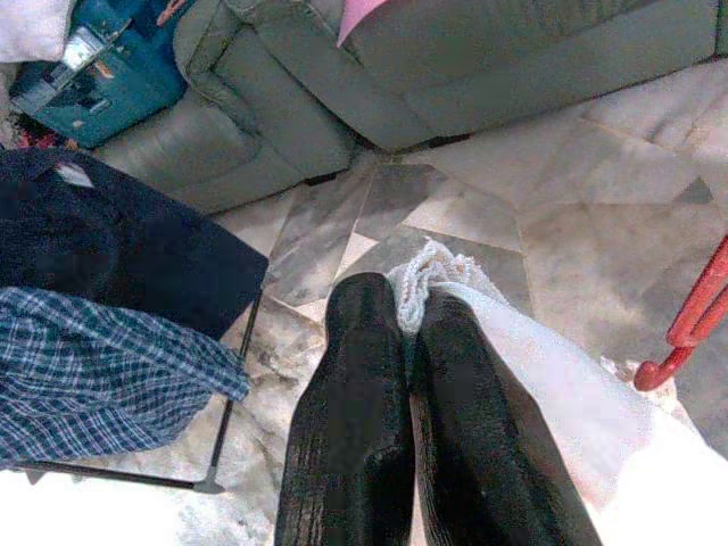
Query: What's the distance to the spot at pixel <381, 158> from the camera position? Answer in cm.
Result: 122.3 cm
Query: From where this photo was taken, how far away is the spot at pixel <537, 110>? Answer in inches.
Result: 37.2 in
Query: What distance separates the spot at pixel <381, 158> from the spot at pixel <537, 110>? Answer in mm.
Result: 420 mm
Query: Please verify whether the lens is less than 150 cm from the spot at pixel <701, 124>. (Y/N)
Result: Y
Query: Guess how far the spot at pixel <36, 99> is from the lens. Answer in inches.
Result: 46.7 in
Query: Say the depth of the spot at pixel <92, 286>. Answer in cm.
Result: 51.8 cm
